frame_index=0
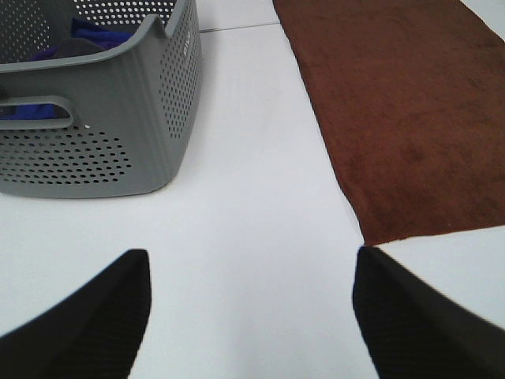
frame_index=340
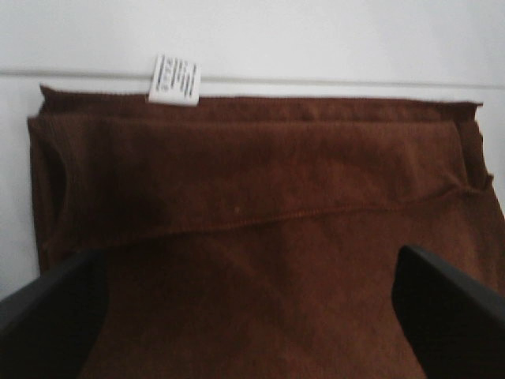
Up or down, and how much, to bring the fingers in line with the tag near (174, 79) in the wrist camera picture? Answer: 0.043 meters up
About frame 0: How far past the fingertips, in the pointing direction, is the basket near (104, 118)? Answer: 0.235 meters
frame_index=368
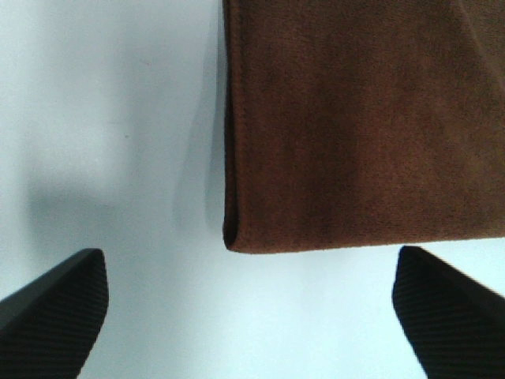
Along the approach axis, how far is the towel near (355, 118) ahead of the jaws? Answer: 0.083 meters
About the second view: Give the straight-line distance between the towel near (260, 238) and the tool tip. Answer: 0.098 meters
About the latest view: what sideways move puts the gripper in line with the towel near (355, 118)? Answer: 0.052 meters to the right
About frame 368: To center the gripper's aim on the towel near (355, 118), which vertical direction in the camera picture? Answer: Up
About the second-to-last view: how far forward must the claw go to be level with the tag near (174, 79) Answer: 0.122 meters
